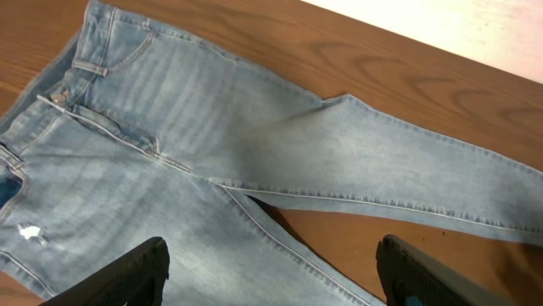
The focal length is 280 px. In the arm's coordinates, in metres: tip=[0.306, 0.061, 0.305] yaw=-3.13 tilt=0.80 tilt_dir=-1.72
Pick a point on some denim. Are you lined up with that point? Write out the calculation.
Denim: at (155, 130)
Spot straight below the gripper: (234, 247)
Gap right in the picture: about -0.131 m
Gap up in the picture: about 0.168 m
Picture right, in the arm's axes = (cos(yaw), sin(yaw)) = (cos(-3.13), sin(-3.13)) = (-1.000, -0.012)
Picture up, in the arm's axes = (-sin(yaw), cos(yaw)) = (0.012, -1.000)
Move = gap right * picture right + gap up * picture up = -0.131 * (-1.000, -0.012) + 0.168 * (0.012, -1.000) = (0.133, -0.166) m
New position = tip + move = (0.306, 0.061) + (0.133, -0.166) = (0.439, -0.105) m
Distance to move = sqrt(0.133^2 + (-0.166)^2) = 0.213 m
Lined up (within 0.02 m)? 0.213 >= 0.02, so no
